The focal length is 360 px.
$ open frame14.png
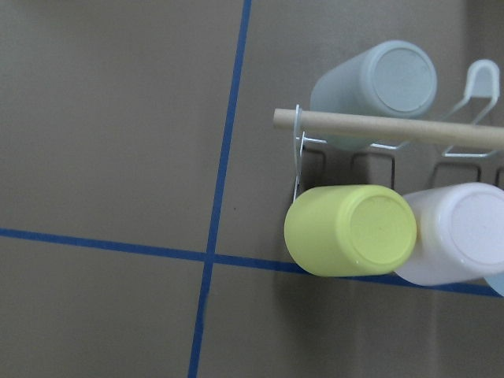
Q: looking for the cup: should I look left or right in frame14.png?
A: right
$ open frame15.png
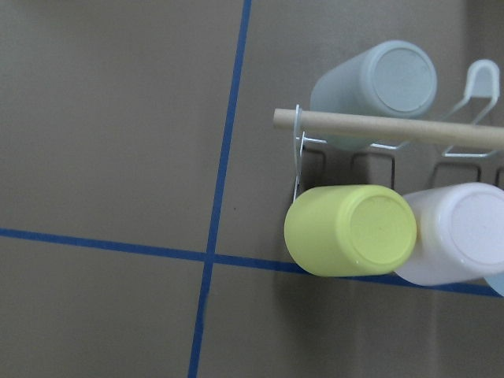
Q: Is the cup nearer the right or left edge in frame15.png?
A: right
